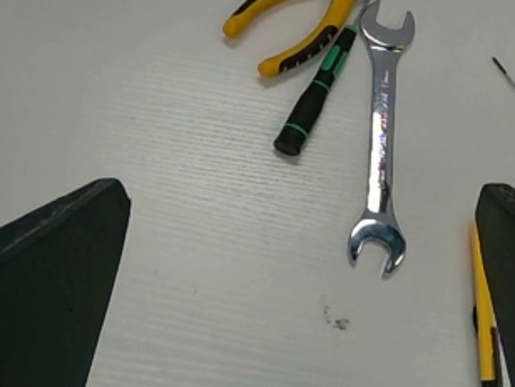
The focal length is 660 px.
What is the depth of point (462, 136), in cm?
41.9
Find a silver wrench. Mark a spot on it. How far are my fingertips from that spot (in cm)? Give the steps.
Where the fingertips would meet: at (301, 196), depth ≈ 14.9 cm
Silver wrench: at (382, 136), depth ≈ 41.2 cm
Ahead = object depth − fingertip depth = 41.2 − 14.9 = 26.3 cm
Right of the fingertips ≈ 4.1 cm
Down from the fingertips ≈ -0.8 cm
Total distance = √(ahead² + right² + down²) = √(26.3² + 4.1² + (-0.8)²) = 26.6 cm
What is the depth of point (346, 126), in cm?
41.3
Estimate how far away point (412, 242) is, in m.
0.390
